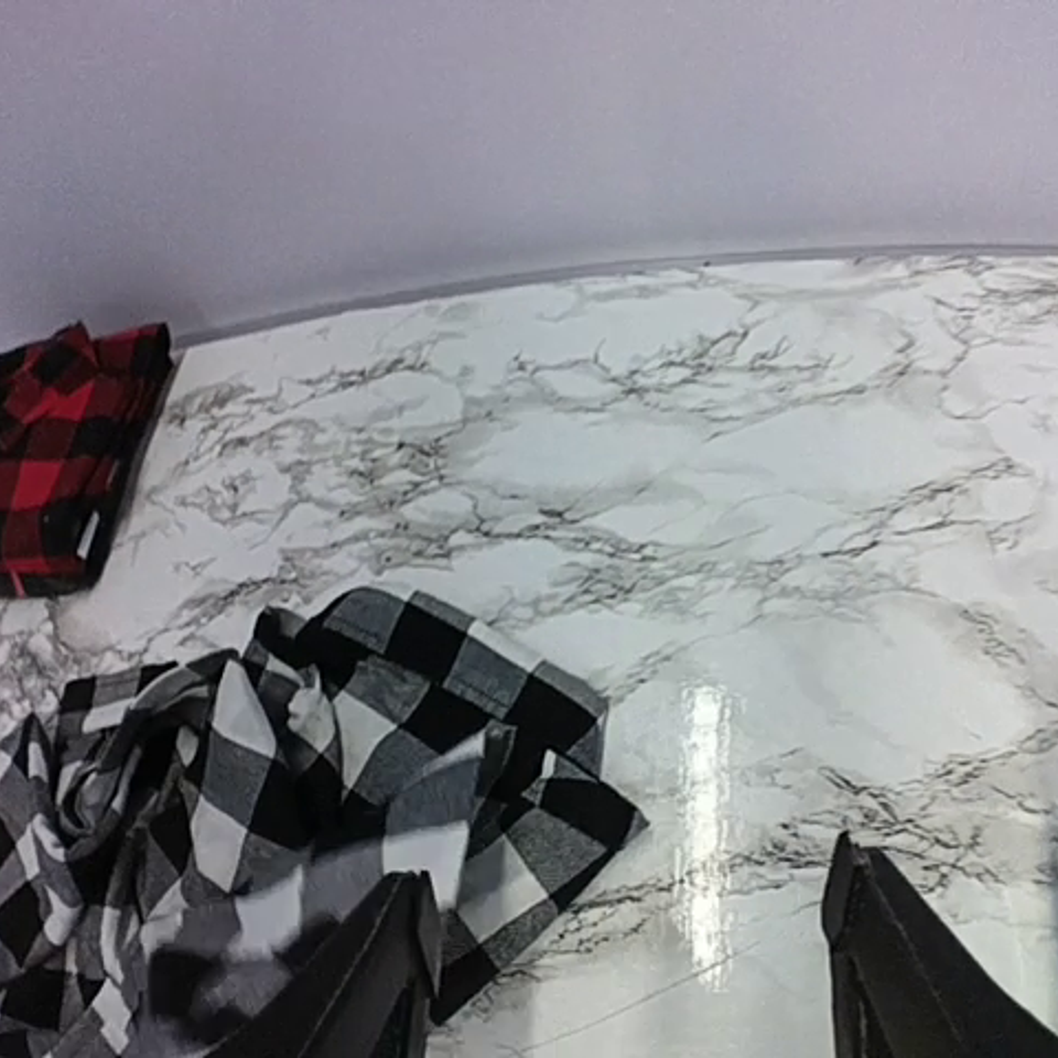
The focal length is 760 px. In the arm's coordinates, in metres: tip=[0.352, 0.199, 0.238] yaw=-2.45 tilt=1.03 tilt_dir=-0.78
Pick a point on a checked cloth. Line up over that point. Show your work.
Checked cloth: pixel (155, 849)
Going straight down, the gripper lands at: (704, 936)
Offset right in the picture ≈ -0.265 m
Offset up in the picture ≈ 0.025 m
Picture right, in the arm's axes = (cos(yaw), sin(yaw)) = (cos(-2.45), sin(-2.45)) = (-0.770, -0.638)
Picture up, in the arm's axes = (-sin(yaw), cos(yaw)) = (0.638, -0.770)
Move = offset right · picture right + offset up · picture up = -0.265 · (-0.770, -0.638) + 0.025 · (0.638, -0.770) = (0.220, 0.150) m
New position = tip + move = (0.352, 0.199) + (0.220, 0.150) = (0.572, 0.349) m
Length of the move = √(0.220² + 0.150²) = 0.266 m
Lined up already (within 0.02 m)? 0.266 ≥ 0.02, so no
